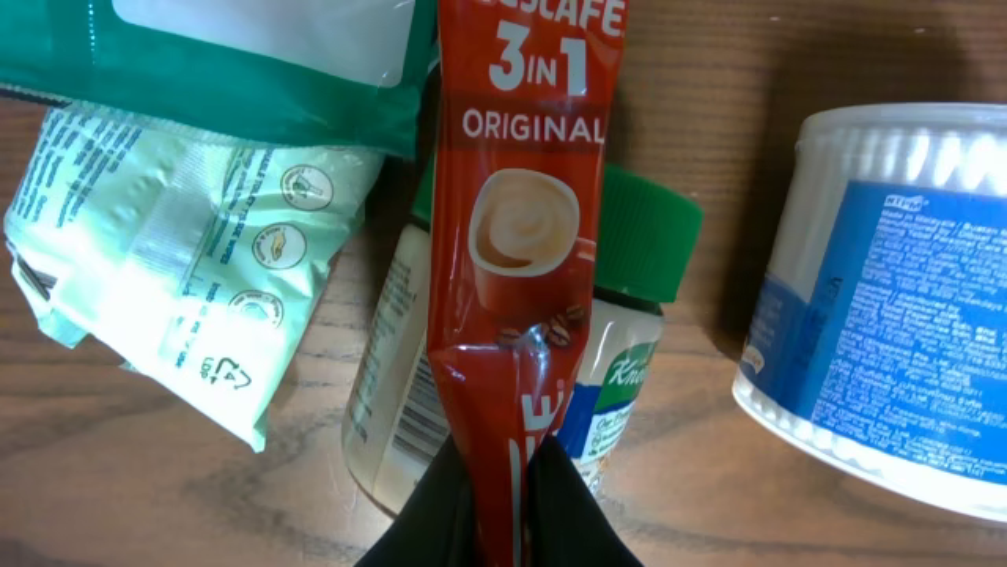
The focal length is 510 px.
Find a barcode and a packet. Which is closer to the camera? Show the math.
Barcode: at (420, 430), depth ≈ 10.2 cm
Packet: at (529, 52), depth ≈ 7.2 cm
Compare the depths: 7.2 < 10.2
Answer: packet
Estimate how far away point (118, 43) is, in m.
0.107
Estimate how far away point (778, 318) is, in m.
0.136
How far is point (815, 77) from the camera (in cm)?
16.2
